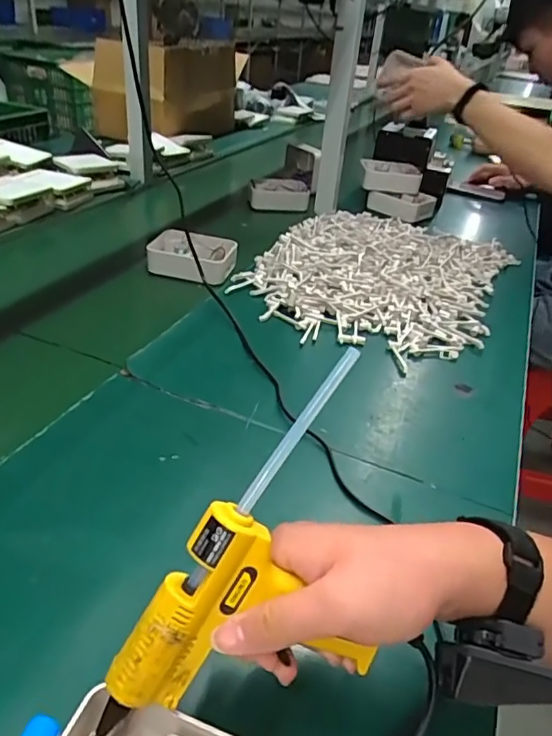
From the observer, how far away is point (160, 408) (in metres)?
0.588

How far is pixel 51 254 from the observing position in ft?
3.496

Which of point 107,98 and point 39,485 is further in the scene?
point 107,98

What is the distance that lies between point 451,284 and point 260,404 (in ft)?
1.533

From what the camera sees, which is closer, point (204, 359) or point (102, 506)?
point (102, 506)

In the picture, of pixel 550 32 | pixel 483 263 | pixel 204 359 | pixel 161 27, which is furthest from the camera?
pixel 161 27

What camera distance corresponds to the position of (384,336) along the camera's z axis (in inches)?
29.92

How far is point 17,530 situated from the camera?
440 millimetres

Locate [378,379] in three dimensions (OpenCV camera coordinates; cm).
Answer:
(12.4, 1.4, 66.4)

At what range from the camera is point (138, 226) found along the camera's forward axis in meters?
1.276

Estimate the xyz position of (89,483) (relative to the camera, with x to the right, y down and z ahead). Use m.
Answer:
(-0.163, 0.102, 0.484)

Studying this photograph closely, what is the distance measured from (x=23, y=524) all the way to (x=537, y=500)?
1362 mm

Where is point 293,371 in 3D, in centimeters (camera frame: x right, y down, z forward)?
(2.2, 0.4, 68.0)

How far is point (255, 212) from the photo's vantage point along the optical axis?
1195mm

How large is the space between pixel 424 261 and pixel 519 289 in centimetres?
17.0

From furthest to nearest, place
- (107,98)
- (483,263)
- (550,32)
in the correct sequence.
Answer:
(107,98)
(550,32)
(483,263)

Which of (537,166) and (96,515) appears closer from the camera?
(96,515)

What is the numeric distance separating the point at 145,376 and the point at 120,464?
0.466ft

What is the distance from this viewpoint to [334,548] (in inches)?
11.69

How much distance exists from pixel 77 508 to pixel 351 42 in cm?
93.6

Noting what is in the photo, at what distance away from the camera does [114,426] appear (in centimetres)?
55.2

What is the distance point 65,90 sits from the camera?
2510mm

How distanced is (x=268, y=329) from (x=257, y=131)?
1.422 meters
